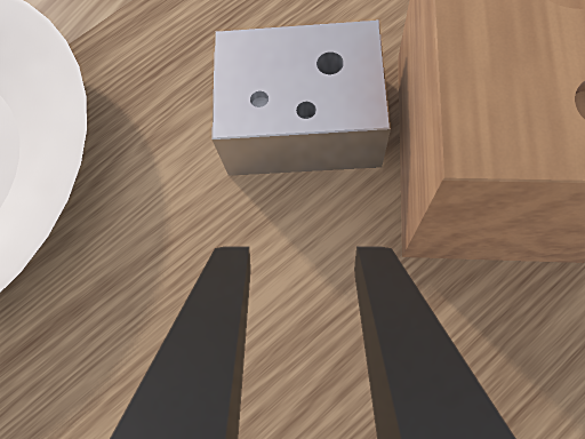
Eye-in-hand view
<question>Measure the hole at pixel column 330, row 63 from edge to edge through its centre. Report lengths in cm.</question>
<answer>1.0 centimeters.</answer>
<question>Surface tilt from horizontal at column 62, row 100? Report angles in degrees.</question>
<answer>28 deg.</answer>
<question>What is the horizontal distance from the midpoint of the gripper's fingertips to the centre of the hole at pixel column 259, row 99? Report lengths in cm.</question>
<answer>7.9 centimeters.</answer>
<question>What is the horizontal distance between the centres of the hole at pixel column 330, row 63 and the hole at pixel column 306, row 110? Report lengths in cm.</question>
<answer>2.2 centimeters.</answer>
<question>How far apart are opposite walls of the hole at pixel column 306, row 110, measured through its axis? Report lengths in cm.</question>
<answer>0.7 centimeters.</answer>
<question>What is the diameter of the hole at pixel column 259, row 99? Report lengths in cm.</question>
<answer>0.7 centimeters.</answer>
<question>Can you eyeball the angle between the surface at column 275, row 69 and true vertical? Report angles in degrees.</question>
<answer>90 deg.</answer>
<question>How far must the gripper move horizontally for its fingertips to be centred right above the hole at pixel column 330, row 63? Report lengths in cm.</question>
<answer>9.2 centimeters.</answer>
